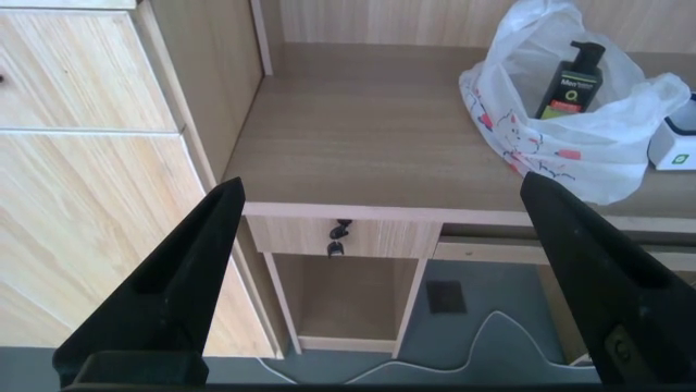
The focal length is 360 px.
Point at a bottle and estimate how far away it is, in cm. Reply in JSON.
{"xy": [576, 82], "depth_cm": 52.0}
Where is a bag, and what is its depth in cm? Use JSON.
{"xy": [583, 148], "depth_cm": 42.4}
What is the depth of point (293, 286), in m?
0.834
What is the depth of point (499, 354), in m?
1.043
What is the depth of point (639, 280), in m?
0.084
